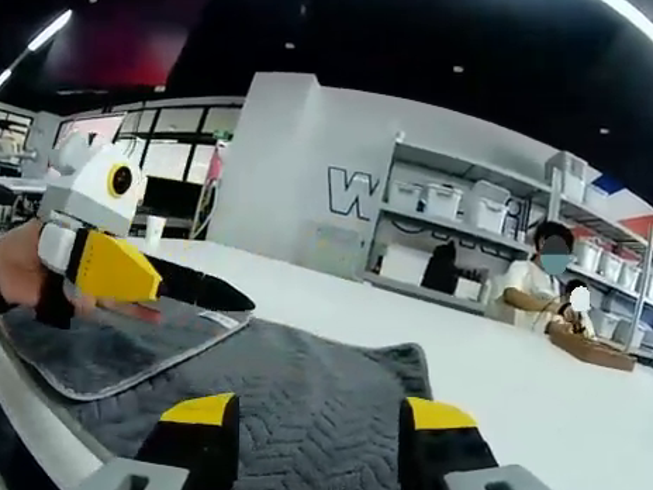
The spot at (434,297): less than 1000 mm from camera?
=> No.
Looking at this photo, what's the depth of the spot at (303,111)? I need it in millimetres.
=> 2810 mm.
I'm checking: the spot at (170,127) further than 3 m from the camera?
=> Yes.
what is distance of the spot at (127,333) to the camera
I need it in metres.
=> 0.240 m.
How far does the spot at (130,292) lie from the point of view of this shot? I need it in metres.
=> 0.095 m.
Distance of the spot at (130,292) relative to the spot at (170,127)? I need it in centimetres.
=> 477.5 cm.
